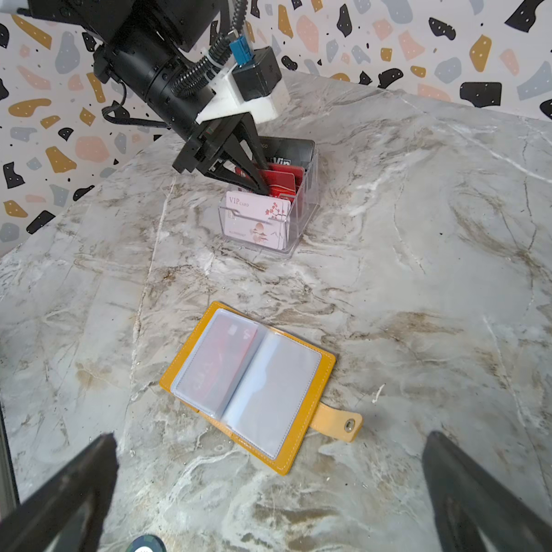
**Determine where the red card lies with respect to the gripper's fingertips, reporting x, y, z in mm with camera axes x right, y down, z forward.**
[-53, 31, 222]

